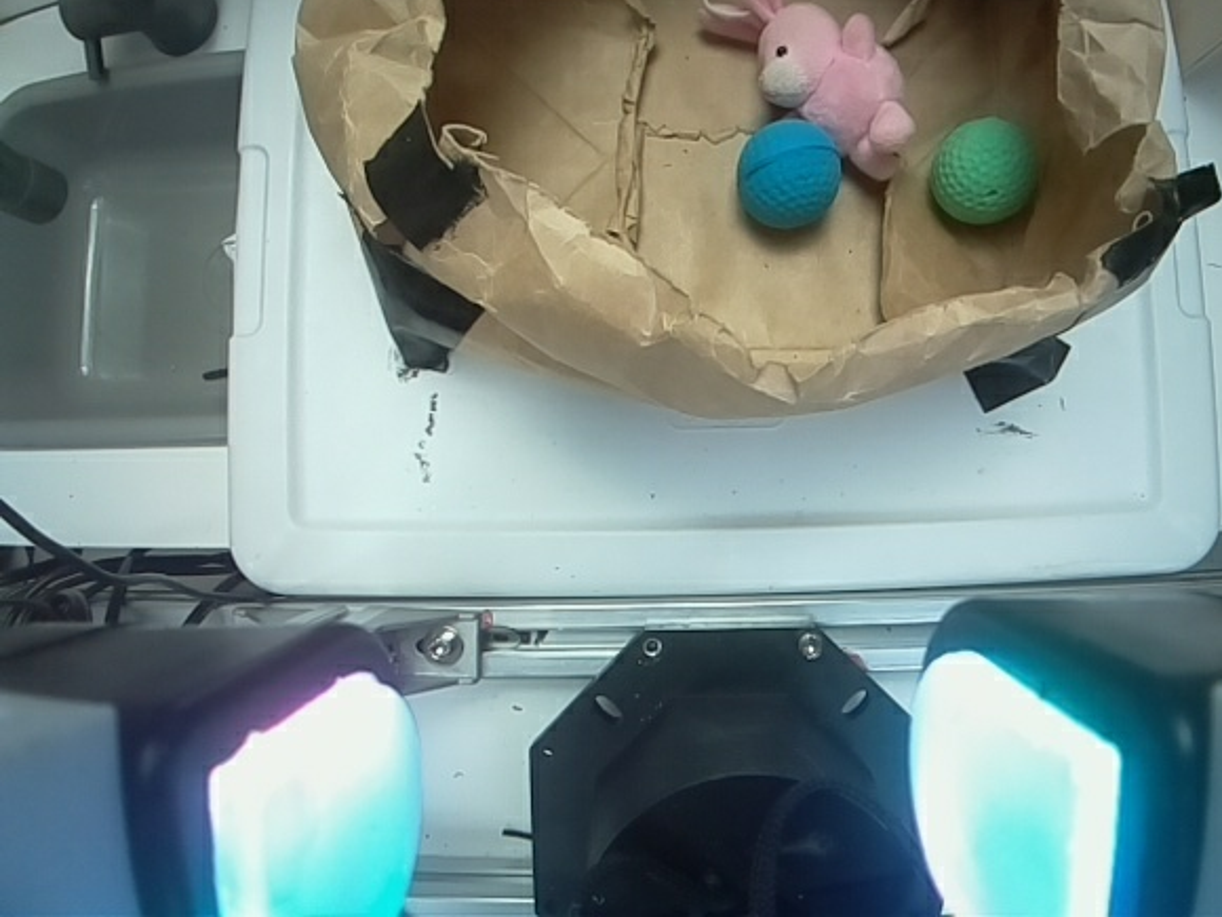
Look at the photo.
Question: How far apart are the grey sink basin @ (x=106, y=262) and the brown paper bag @ (x=635, y=306) in real space, point to point? Give it in centimeters.
Answer: 33.5

Question: Find which of the pink plush rabbit @ (x=826, y=70) and the brown paper bag @ (x=635, y=306) lies farther from the camera.
Answer: pink plush rabbit

Question: Test: the green ball @ (x=982, y=171) width greater than 5 centimetres?
Answer: no

Question: How far does the green ball @ (x=982, y=171) sit from the white plastic lid @ (x=717, y=494)? Give it in centimeters.
Answer: 15.8

Question: What's the distance from my viewpoint to the white plastic lid @ (x=717, y=494)? Give it in centimeters.
Answer: 27.9

